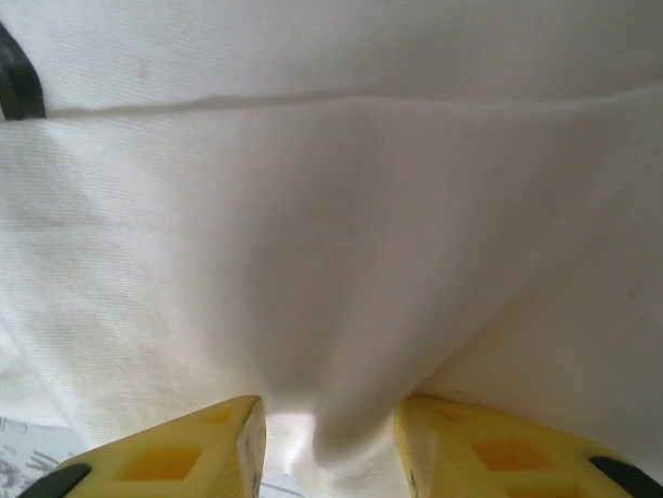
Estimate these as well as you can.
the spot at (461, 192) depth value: 0.07 metres
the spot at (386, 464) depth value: 0.10 metres
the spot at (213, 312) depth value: 0.09 metres
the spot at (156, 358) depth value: 0.10 metres
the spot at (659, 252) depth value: 0.06 metres
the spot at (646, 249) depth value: 0.06 metres
